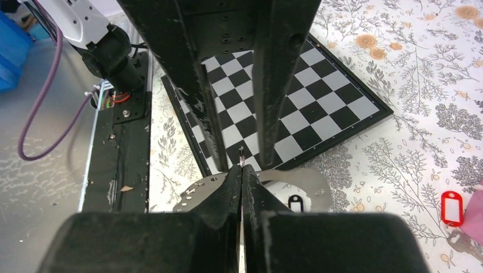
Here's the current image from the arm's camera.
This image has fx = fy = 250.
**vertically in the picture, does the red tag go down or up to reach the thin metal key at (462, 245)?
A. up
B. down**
B.

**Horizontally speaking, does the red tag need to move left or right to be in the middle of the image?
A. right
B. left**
B.

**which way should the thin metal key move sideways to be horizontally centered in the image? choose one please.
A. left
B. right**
A.

